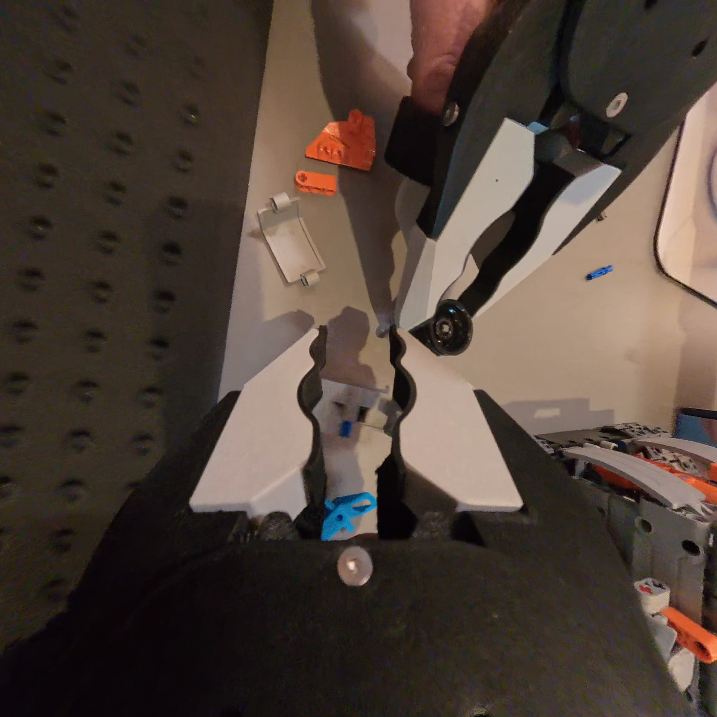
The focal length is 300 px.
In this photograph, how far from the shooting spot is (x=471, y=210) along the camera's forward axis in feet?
0.36

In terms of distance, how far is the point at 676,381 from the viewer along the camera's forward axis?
0.934 ft

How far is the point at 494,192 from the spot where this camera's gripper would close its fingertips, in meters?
0.08

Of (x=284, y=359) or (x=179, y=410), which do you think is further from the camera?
(x=179, y=410)

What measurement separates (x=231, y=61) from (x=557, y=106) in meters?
0.15

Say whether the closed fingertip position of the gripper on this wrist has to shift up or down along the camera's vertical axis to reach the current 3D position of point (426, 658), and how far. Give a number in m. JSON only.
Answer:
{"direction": "down", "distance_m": 0.055}

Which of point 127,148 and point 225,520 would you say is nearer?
point 225,520

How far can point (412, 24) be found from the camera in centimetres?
10.0

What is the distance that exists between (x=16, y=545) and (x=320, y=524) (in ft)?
0.43

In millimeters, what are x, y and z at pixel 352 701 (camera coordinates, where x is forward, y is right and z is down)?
(37, -1, 42)

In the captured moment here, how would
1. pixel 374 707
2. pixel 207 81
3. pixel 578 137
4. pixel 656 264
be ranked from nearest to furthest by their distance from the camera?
pixel 374 707, pixel 578 137, pixel 207 81, pixel 656 264

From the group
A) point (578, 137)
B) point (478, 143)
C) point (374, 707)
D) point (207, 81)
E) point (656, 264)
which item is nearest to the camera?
point (374, 707)

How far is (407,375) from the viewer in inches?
3.95

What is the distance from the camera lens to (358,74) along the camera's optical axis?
7.14 inches

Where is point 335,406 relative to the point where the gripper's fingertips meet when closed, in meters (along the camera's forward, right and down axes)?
(0.033, -0.015, 0.045)

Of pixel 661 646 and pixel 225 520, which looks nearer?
pixel 225 520

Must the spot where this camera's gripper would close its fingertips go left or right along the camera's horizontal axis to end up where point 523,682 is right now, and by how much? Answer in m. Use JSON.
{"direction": "right", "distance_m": 0.021}

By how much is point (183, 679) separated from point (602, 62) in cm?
15.8

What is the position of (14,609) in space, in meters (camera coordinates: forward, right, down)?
(0.126, -0.144, 0.105)

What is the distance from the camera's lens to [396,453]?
7.3cm

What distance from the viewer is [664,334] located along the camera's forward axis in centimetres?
27.6

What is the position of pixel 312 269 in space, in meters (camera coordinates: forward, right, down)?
(0.174, -0.026, -0.052)

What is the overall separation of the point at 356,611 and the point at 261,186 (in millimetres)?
189

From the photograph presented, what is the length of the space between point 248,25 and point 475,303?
0.591 feet

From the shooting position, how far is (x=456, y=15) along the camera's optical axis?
9.1 centimetres

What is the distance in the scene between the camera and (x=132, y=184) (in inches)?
5.22

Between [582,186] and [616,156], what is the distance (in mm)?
14
